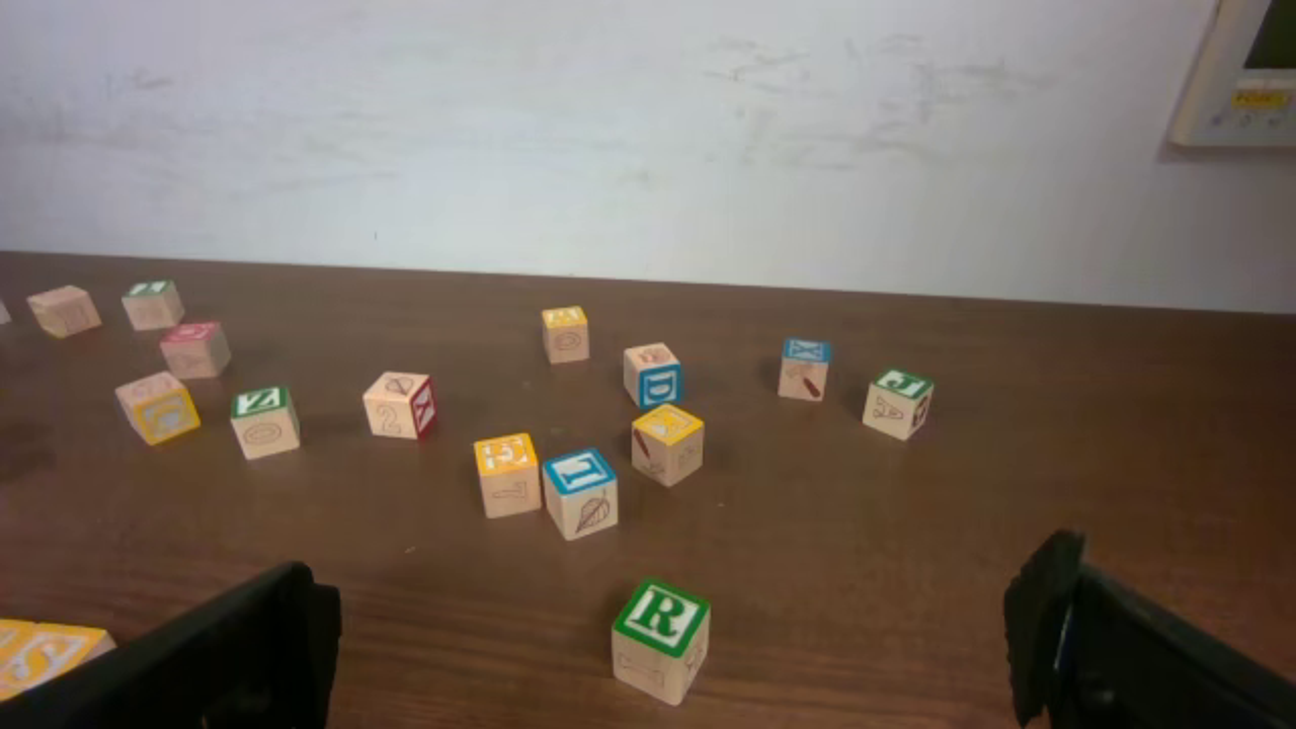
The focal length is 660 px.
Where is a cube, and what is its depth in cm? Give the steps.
Location: (578, 474)
Edge pixels: (571, 453), (591, 534)
Apparent size = sqrt((591 - 571)^2 + (534 - 453)^2) = 83 px
Physical size: about 4.3 cm
Depth = focal length * physical size / apparent size = 660 * 4.3 / 83 = 34.2 cm
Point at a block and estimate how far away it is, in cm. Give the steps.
Location: (663, 620)
Edge pixels: (637, 688), (683, 591)
Apparent size = sqrt((683 - 637)^2 + (688 - 591)^2) = 107 px
Physical size: about 4.2 cm
Depth = focal length * physical size / apparent size = 660 * 4.2 / 107 = 25.9 cm
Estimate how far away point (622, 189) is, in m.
0.59
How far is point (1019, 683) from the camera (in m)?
0.09
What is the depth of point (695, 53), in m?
0.53
